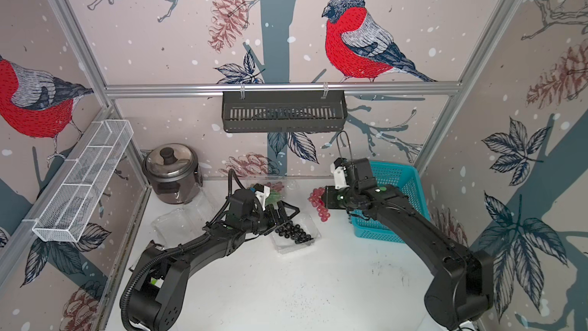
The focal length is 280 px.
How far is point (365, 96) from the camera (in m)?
1.003
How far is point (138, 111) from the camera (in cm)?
103.5
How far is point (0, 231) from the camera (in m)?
0.604
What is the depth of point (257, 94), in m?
0.951
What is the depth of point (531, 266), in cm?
68.6
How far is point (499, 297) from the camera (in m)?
0.801
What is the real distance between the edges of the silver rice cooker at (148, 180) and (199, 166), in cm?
18.9
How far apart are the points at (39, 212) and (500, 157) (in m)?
1.197
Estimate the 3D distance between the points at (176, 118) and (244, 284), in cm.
66.4
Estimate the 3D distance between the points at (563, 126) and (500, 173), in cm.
19.3
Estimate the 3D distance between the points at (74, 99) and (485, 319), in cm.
143.1
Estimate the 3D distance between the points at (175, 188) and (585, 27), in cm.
111.8
